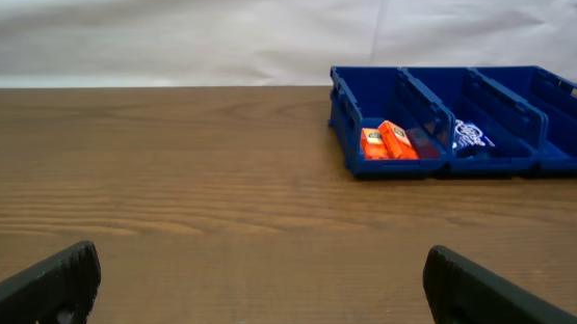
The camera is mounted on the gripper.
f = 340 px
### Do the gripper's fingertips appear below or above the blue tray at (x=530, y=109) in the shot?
Below.

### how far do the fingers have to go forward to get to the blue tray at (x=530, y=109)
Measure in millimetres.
285 mm.

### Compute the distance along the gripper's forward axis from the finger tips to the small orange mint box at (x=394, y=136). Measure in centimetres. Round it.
30 cm.

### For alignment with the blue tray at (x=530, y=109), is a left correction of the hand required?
No.

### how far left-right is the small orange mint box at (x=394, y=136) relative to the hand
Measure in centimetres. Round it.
Right by 15 cm.

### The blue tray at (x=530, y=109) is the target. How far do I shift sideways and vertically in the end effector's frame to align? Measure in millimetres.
Right by 279 mm, down by 56 mm.

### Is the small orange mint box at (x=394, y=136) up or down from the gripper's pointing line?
Down.

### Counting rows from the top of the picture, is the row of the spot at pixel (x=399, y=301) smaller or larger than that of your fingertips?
Larger.

